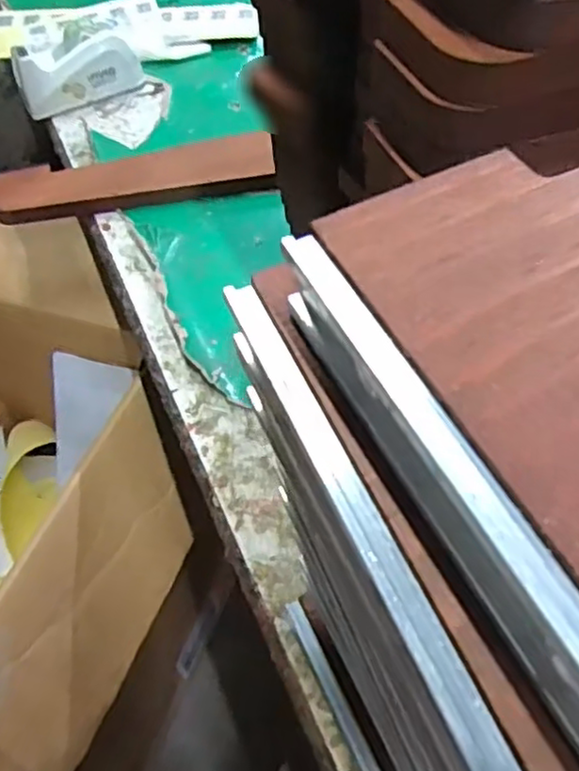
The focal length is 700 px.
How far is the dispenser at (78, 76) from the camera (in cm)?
68.5
